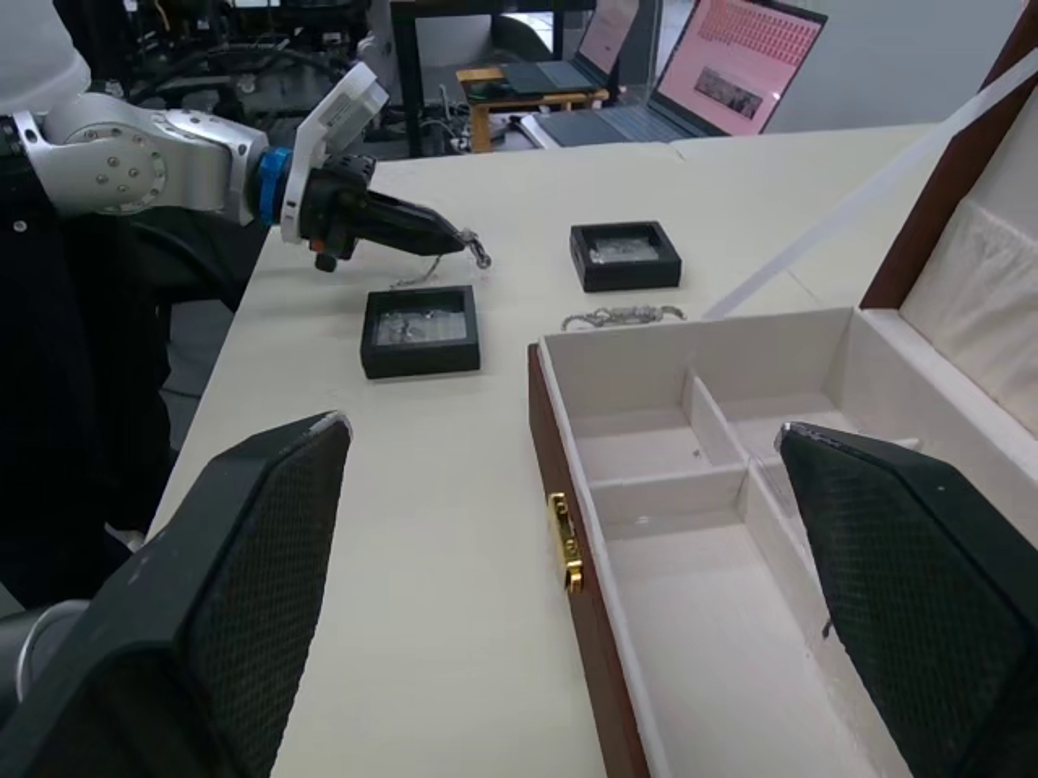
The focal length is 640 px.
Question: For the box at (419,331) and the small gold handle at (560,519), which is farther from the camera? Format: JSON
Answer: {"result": "box"}

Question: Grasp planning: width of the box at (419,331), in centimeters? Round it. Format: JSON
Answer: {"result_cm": 7}

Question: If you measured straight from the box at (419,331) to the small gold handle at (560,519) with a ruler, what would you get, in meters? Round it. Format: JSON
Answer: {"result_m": 0.21}

